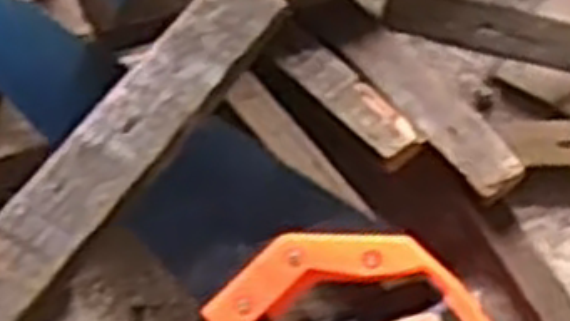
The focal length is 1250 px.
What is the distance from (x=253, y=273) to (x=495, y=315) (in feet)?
0.460

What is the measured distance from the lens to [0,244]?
0.450m

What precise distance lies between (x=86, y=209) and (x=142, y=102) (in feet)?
0.186

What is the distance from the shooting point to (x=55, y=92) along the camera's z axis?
73.6 centimetres

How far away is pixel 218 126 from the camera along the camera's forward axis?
28.64 inches

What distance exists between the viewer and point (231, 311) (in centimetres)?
69.0

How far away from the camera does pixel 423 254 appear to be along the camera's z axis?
2.236 ft

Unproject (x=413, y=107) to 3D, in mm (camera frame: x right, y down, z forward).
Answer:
(75, -31, 729)

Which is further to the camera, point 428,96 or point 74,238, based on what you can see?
point 428,96

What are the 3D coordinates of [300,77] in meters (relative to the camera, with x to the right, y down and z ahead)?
(0.009, -0.049, 0.742)

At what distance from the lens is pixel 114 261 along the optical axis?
0.756m

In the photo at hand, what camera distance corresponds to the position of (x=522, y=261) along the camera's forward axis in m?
0.703

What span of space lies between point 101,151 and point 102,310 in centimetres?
28.0

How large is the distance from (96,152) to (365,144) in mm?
267

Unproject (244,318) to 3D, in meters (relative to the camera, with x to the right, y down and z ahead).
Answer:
(-0.022, 0.087, 0.688)

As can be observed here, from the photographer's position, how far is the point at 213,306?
27.20 inches

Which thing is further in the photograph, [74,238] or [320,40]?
[320,40]

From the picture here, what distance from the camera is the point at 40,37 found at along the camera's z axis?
2.415 ft

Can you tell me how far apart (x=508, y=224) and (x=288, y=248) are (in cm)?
12.7

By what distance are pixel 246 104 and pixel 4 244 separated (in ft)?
0.995

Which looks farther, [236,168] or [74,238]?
[236,168]
